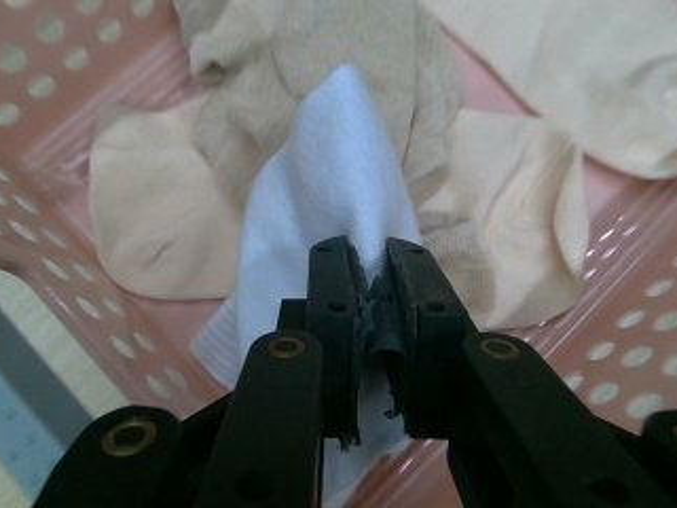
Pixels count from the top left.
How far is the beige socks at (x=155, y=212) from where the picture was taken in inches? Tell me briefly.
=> I'd estimate 7 inches.
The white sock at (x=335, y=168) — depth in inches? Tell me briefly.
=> Close to 5 inches.
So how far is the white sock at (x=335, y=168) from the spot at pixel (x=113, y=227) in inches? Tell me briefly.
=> ~4 inches
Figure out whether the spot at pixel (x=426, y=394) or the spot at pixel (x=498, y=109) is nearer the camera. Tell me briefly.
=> Should be the spot at pixel (x=426, y=394).
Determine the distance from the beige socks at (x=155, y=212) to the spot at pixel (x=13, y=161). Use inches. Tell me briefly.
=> Looks like 2 inches.
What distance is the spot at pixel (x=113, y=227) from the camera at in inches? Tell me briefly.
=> Around 6 inches.
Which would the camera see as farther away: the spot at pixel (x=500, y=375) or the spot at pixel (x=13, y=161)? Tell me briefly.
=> I'd go with the spot at pixel (x=13, y=161).
